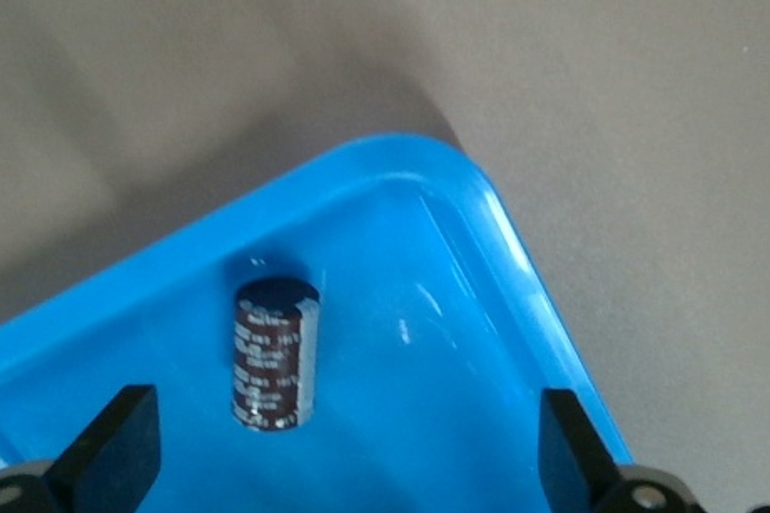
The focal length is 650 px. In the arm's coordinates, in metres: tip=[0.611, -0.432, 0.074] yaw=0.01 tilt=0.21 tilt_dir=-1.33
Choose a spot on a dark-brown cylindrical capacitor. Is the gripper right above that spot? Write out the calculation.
Dark-brown cylindrical capacitor: pixel (278, 308)
Spot straight below the gripper: (350, 291)
Gap right in the picture ≈ -0.024 m
Gap up in the picture ≈ 0.005 m (measured in the arm's xy plane; from this camera angle, the point appears below the landing spot)
Picture right, in the arm's axes = (cos(yaw), sin(yaw)) = (cos(0.01), sin(0.01)) = (1.000, 0.010)
Picture up, in the arm's axes = (-sin(yaw), cos(yaw)) = (-0.010, 1.000)
Move = gap right × picture right + gap up × picture up = -0.024 × (1.000, 0.010) + 0.005 × (-0.010, 1.000) = (-0.024, 0.005) m
Target = tip + move = (0.611, -0.432) + (-0.024, 0.005) = (0.587, -0.427) m
Length of the move = √((-0.024)² + 0.005²) = 0.025 m
Lined up (within 0.02 m)? 0.025 ≥ 0.02, so no
